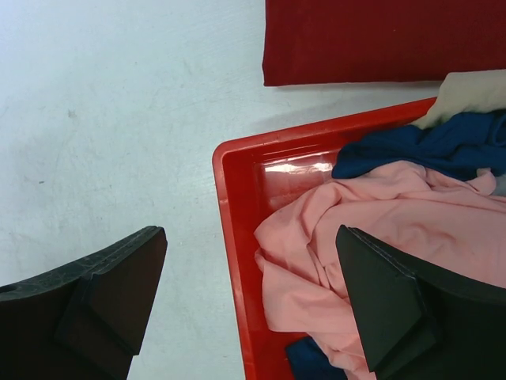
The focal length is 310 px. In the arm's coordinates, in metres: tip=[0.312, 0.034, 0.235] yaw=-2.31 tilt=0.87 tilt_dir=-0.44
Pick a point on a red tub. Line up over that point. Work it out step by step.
Red tub: at (235, 237)
Where the gripper would land: (306, 197)
Offset right in the image ~ -0.066 m
Offset up in the image ~ -0.042 m
Image right, in the arm's axes = (cos(yaw), sin(yaw)) = (cos(-2.31), sin(-2.31)) = (-0.674, -0.739)
Image up, in the arm's axes = (-sin(yaw), cos(yaw)) = (0.739, -0.674)
Move = offset right * image right + offset up * image up = -0.066 * (-0.674, -0.739) + (-0.042) * (0.739, -0.674) = (0.013, 0.077) m
Target = tip + move = (0.312, 0.034) + (0.013, 0.077) = (0.325, 0.111) m
Distance to move = sqrt(0.013**2 + 0.077**2) = 0.078 m
Lined up already (within 0.02 m)? 0.078 >= 0.02, so no
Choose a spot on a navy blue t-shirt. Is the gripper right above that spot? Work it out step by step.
Navy blue t-shirt: at (427, 146)
Where the gripper would land: (306, 197)
Offset right in the image ~ 0.107 m
Offset up in the image ~ 0.049 m
Image right, in the arm's axes = (cos(yaw), sin(yaw)) = (cos(-2.31), sin(-2.31)) = (-0.674, -0.739)
Image up, in the arm's axes = (-sin(yaw), cos(yaw)) = (0.739, -0.674)
Move = offset right * image right + offset up * image up = 0.107 * (-0.674, -0.739) + 0.049 * (0.739, -0.674) = (-0.036, -0.112) m
Target = tip + move = (0.312, 0.034) + (-0.036, -0.112) = (0.276, -0.078) m
Distance to move = sqrt((-0.036)**2 + (-0.112)**2) = 0.118 m
Lined up (within 0.02 m)? 0.118 >= 0.02, so no
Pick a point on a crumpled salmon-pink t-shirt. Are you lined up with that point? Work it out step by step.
Crumpled salmon-pink t-shirt: at (387, 214)
Where the gripper would land: (306, 197)
Offset right in the image ~ 0.078 m
Offset up in the image ~ -0.009 m
Image right, in the arm's axes = (cos(yaw), sin(yaw)) = (cos(-2.31), sin(-2.31)) = (-0.674, -0.739)
Image up, in the arm's axes = (-sin(yaw), cos(yaw)) = (0.739, -0.674)
Move = offset right * image right + offset up * image up = 0.078 * (-0.674, -0.739) + (-0.009) * (0.739, -0.674) = (-0.059, -0.052) m
Target = tip + move = (0.312, 0.034) + (-0.059, -0.052) = (0.253, -0.018) m
Distance to move = sqrt((-0.059)**2 + (-0.052)**2) = 0.079 m
Lined up (within 0.02 m)? 0.079 >= 0.02, so no
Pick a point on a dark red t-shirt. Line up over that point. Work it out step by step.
Dark red t-shirt: at (379, 39)
Where the gripper would land: (306, 197)
Offset right in the image ~ 0.070 m
Offset up in the image ~ 0.153 m
Image right, in the arm's axes = (cos(yaw), sin(yaw)) = (cos(-2.31), sin(-2.31)) = (-0.674, -0.739)
Image up, in the arm's axes = (-sin(yaw), cos(yaw)) = (0.739, -0.674)
Move = offset right * image right + offset up * image up = 0.070 * (-0.674, -0.739) + 0.153 * (0.739, -0.674) = (0.066, -0.155) m
Target = tip + move = (0.312, 0.034) + (0.066, -0.155) = (0.378, -0.121) m
Distance to move = sqrt(0.066**2 + (-0.155)**2) = 0.168 m
Lined up already (within 0.02 m)? 0.168 >= 0.02, so no
